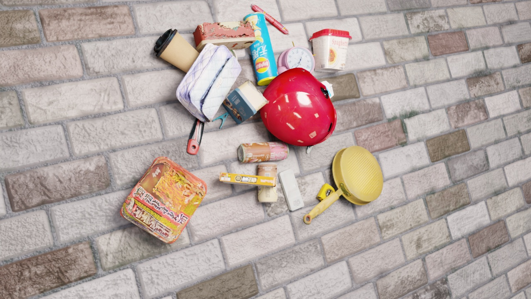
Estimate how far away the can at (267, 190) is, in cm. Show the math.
Edge pixels: (267, 163), (267, 202)
True size across the line of sight ≈ 11.6 cm
Size in the image = 202 - 163 = 39 px
Focal length ≈ 380 px
Distance = focal length · true size / size in the image = 380 · 11.6 / 39 = 113.0 cm
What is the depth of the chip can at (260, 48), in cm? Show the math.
Edge pixels: (252, 12), (268, 84)
True size across the line of sight ≈ 22.5 cm
Size in the image = √((268 - 252)² + (84 - 12)²) = 74 px
Distance = focal length · true size / size in the image = 380 · 22.5 / 74 = 115.5 cm
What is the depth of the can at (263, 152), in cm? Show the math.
Edge pixels: (237, 153), (288, 150)
True size across the line of sight ≈ 15.5 cm
Size in the image = √((288 - 237)² + (153 - 150)²) = 51 px
Distance = focal length · true size / size in the image = 380 · 15.5 / 51 = 115.5 cm
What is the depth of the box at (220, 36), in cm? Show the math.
Edge pixels: (193, 37), (254, 34)
True size across the line of sight ≈ 17.6 cm
Size in the image = √((254 - 193)² + (37 - 34)²) = 61 px
Distance = focal length · true size / size in the image = 380 · 17.6 / 61 = 109.6 cm
